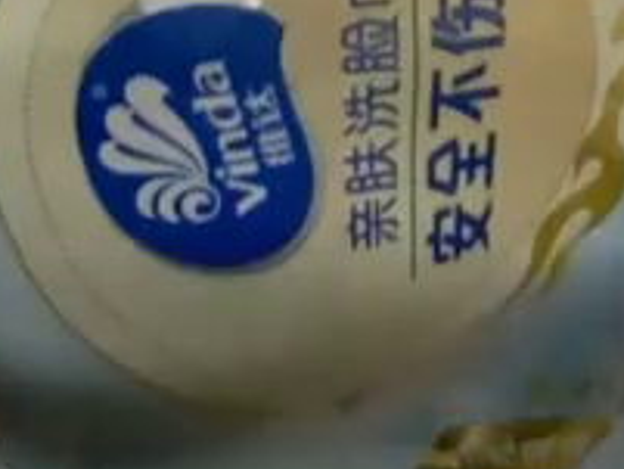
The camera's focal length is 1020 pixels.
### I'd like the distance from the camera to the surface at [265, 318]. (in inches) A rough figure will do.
4 in.

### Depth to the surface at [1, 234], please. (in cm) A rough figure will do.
Maybe 9 cm.

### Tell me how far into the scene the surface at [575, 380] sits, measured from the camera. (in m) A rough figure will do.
The depth is 0.10 m.

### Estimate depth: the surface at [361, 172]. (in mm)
I'd estimate 86 mm.

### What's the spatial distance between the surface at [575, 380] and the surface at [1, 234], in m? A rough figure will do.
Somewhere around 0.06 m.

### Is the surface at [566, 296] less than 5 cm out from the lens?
no

